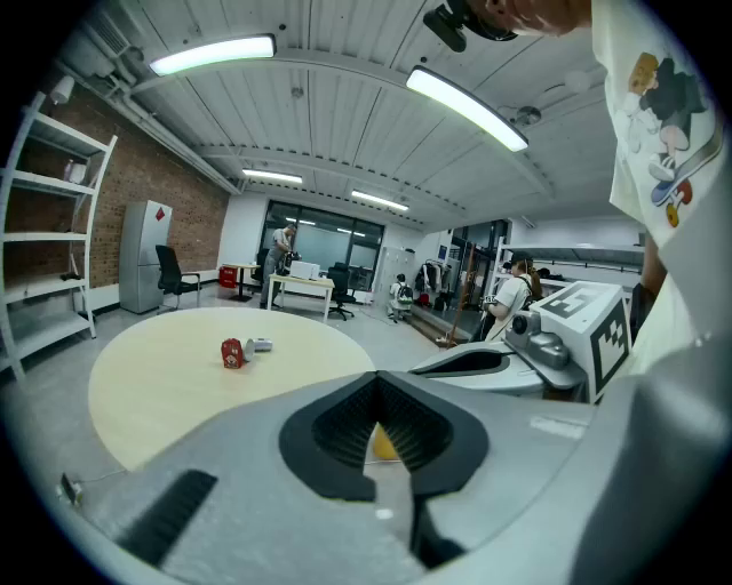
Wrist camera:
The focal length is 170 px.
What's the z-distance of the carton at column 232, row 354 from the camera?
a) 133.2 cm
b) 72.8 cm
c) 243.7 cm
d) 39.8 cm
d)
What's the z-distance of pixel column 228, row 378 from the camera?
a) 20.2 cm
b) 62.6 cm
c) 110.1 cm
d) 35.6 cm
d)
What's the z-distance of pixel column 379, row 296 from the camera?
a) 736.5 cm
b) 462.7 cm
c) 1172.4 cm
b)
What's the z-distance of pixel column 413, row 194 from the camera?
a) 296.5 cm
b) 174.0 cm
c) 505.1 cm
a)
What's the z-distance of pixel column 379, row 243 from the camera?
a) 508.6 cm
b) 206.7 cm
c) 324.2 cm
a)
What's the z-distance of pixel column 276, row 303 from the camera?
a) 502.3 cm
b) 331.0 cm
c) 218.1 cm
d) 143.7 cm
b)
